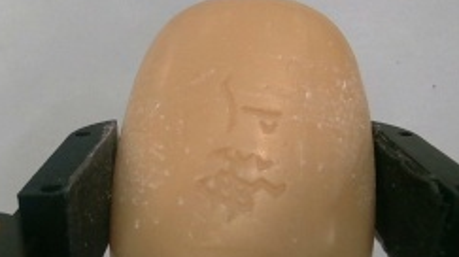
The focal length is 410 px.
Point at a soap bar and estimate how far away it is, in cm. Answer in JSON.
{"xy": [242, 218], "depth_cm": 7.3}
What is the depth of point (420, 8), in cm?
19.6
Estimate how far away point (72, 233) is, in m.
0.073
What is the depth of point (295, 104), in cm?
8.0
